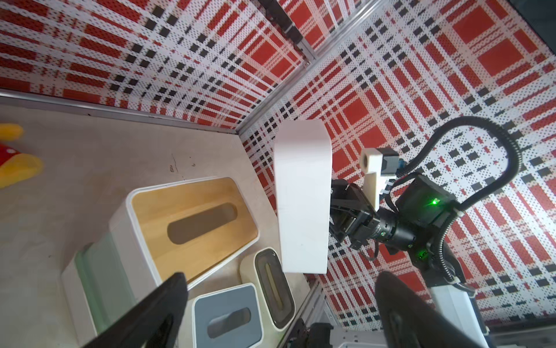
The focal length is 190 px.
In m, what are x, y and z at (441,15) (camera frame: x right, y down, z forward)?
(0.486, -0.444, 0.590)

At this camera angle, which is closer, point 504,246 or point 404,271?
point 504,246

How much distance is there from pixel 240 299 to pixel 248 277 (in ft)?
0.243

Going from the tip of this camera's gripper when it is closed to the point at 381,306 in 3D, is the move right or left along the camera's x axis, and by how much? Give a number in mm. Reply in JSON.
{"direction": "right", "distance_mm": 46}

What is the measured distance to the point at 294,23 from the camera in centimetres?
58.7

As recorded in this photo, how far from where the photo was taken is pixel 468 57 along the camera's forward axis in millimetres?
565

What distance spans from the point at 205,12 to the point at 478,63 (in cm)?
74.7

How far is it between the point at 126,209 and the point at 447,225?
0.437 m

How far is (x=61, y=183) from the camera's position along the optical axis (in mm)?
373

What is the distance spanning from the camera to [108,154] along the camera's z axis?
0.460 metres

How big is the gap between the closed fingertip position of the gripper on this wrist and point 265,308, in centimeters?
49.7

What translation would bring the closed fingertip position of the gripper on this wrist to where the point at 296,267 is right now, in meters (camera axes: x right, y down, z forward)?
(0.020, 0.066, 0.160)

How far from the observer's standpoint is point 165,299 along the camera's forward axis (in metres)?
0.079

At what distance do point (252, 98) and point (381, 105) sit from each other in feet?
1.639

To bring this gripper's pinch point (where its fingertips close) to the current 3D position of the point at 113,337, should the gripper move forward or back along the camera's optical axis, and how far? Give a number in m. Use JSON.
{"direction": "back", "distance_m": 0.036}

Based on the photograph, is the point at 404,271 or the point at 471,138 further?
the point at 404,271

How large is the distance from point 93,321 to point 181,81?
0.563 metres

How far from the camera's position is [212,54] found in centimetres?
56.4

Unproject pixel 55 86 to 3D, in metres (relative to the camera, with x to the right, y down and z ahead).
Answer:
(-0.515, -0.182, 0.444)

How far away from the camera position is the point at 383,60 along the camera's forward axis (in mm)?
672

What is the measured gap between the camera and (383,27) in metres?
0.665

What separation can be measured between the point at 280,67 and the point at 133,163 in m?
0.568

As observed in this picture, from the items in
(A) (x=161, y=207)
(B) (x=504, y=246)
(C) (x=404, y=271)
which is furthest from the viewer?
(C) (x=404, y=271)

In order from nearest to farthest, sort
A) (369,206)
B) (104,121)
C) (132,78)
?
(369,206), (104,121), (132,78)

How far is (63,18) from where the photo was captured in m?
0.353

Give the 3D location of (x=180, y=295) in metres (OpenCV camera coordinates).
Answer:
(-0.047, 0.054, 0.091)

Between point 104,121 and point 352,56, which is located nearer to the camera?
point 104,121
